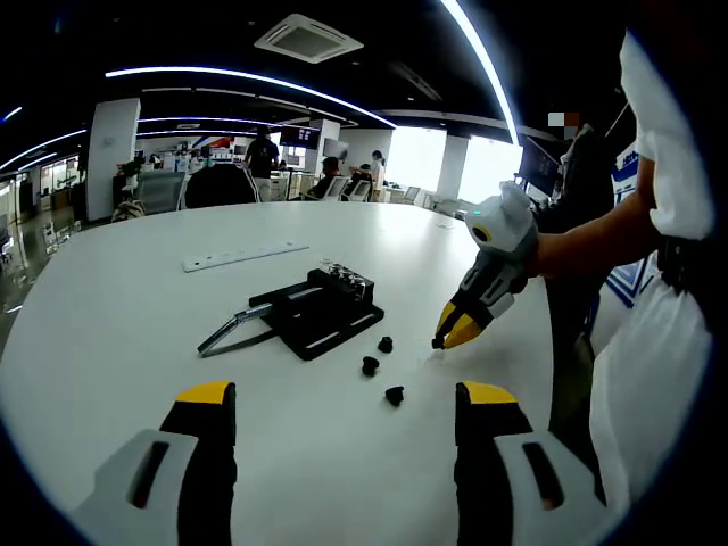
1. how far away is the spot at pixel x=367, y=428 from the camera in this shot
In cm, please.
18.1
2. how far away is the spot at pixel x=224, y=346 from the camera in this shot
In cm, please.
23.5
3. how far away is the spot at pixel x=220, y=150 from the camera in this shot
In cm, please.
499.6
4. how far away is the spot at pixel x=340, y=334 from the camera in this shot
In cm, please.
29.0
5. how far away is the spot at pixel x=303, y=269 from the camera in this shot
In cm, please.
45.6
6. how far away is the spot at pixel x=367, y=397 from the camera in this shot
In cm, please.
21.4
